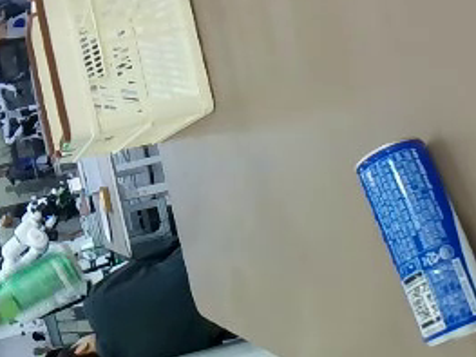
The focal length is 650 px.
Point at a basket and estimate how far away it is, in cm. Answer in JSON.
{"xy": [114, 49], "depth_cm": 81.3}
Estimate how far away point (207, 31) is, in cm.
82.0
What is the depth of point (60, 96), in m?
0.799
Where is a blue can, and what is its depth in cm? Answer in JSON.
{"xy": [433, 258], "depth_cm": 39.9}
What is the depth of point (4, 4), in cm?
508.5
